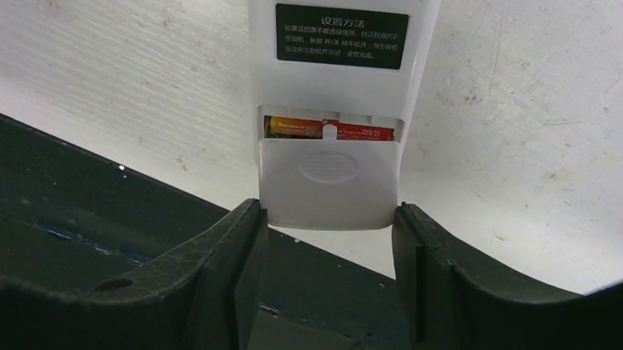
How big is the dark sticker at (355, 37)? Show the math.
True size ≈ 3.7 cm
Edges: (276, 31), (405, 42)
Size in the image = √((405 - 276)² + (42 - 31)²) = 129 px
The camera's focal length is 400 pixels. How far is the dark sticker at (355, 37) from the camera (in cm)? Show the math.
Distance = focal length · true size / size in the image = 400 · 3.7 / 129 = 11.5 cm
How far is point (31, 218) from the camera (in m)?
0.196
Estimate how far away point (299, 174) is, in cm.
13.9
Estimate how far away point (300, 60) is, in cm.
12.0
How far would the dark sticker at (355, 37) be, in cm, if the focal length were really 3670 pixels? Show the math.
Distance = focal length · true size / size in the image = 3670 · 3.7 / 129 = 105.3 cm
